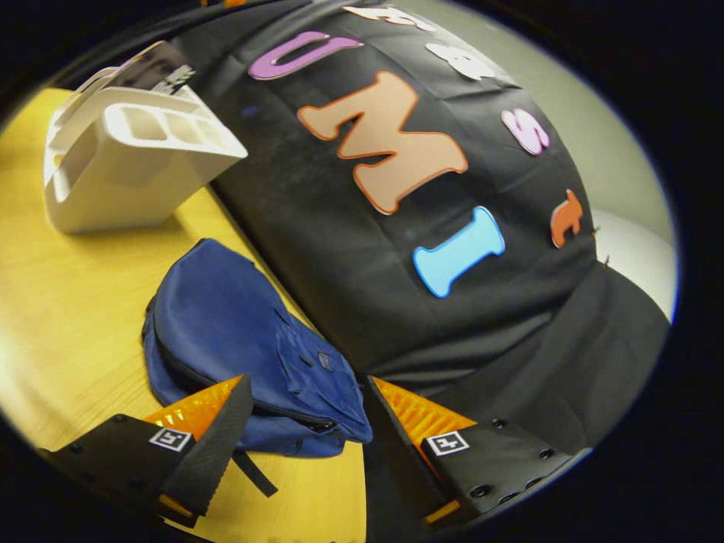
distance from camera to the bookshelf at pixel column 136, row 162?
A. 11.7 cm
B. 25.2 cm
A

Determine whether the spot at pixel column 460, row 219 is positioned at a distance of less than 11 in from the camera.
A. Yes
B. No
B

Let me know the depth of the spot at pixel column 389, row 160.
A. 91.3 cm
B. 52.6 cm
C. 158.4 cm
B

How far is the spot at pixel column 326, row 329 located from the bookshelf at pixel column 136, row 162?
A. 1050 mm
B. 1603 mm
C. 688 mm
C

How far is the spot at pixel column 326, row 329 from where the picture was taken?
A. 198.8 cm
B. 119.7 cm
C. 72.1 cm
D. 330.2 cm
C

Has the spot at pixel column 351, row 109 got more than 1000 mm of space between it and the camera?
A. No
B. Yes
A

